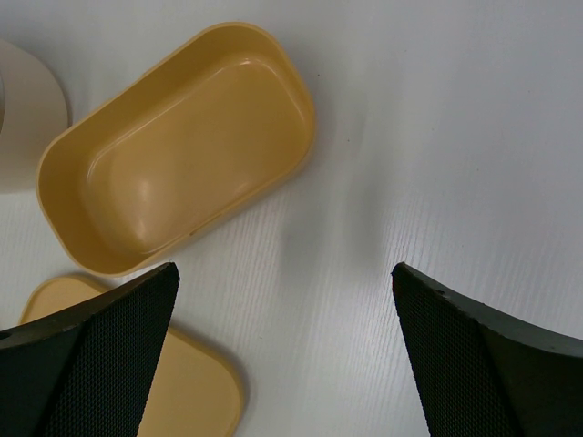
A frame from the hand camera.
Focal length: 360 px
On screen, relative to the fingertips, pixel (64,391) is lower.
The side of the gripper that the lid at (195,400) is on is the left.
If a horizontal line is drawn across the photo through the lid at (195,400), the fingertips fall above it.
